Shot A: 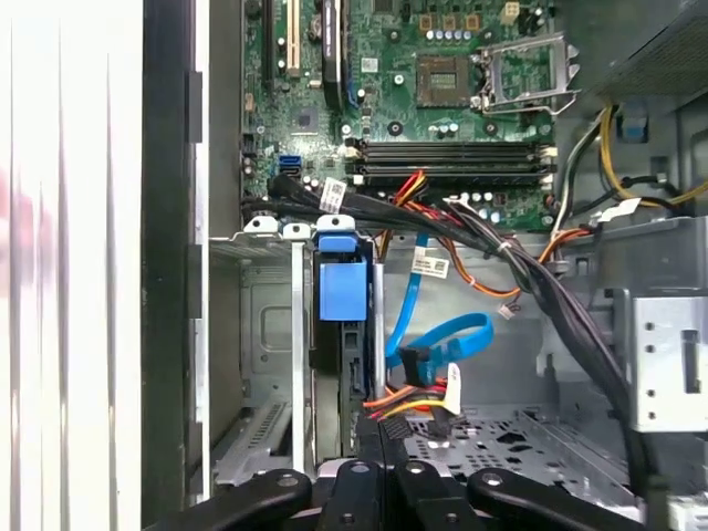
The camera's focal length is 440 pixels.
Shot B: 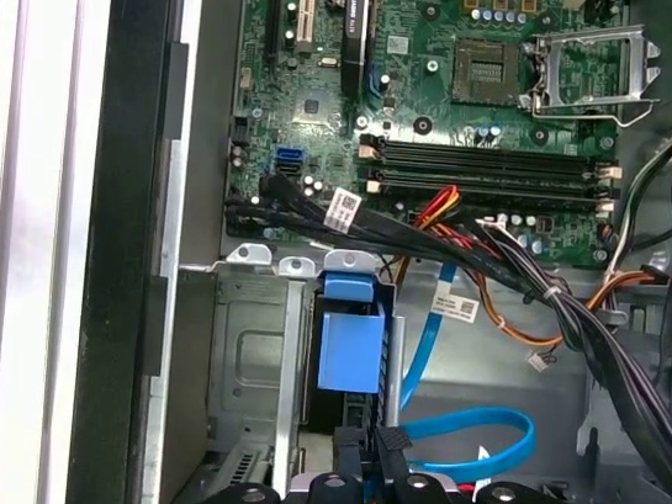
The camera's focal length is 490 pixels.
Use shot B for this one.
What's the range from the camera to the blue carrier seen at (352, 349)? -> 16.7 centimeters.
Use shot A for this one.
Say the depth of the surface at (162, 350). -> 18.3 centimeters.
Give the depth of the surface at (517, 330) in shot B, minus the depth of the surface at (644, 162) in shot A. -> -4.7 centimeters.
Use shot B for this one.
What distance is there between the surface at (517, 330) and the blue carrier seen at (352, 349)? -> 18.0 centimeters.
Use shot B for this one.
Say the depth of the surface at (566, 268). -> 31.4 centimeters.
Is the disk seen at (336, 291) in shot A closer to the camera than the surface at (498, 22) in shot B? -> Yes.
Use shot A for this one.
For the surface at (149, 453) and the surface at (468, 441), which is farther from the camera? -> The surface at (468, 441).
